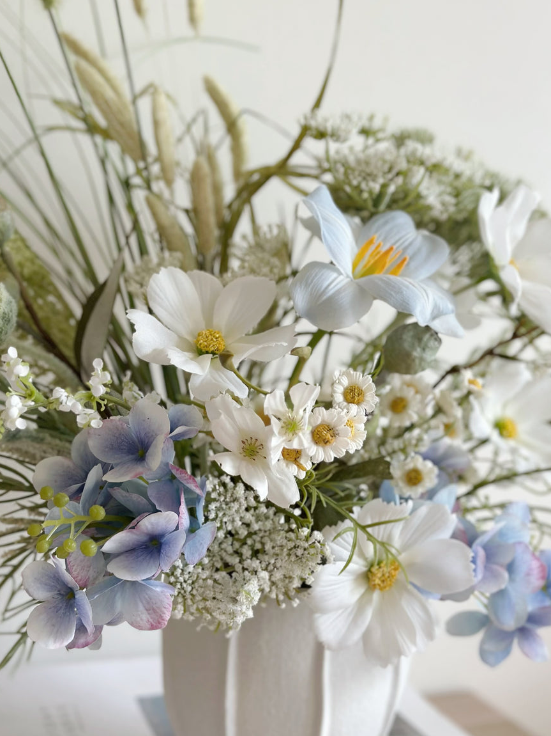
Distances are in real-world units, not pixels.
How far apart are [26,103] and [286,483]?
0.52 metres

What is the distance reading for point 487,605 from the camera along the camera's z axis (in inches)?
22.9

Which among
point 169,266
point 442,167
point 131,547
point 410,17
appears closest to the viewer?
point 131,547

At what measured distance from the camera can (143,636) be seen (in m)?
0.93

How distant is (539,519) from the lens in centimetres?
100

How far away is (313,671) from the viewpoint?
583mm

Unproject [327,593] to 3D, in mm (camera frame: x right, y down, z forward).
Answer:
(31, 135, 497)

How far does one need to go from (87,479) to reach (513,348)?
1.99 feet

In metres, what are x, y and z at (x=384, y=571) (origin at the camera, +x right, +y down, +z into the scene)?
(0.07, 0.13, 0.51)

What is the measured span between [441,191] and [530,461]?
0.22 m

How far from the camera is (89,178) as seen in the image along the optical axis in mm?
821

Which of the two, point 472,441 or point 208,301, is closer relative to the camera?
point 208,301

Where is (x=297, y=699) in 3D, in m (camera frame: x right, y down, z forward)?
(0.02, 0.23, 0.58)

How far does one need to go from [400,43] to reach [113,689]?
737 mm

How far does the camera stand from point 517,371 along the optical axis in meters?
0.64

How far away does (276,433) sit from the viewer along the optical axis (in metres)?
0.43

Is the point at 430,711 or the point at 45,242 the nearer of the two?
the point at 45,242

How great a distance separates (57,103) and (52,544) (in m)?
0.38

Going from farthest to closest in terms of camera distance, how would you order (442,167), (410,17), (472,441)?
(410,17)
(472,441)
(442,167)

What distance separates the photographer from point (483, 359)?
0.70 meters

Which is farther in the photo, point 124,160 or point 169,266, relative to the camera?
point 124,160

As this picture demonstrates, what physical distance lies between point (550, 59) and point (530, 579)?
0.64m

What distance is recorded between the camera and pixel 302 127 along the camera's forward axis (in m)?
0.59
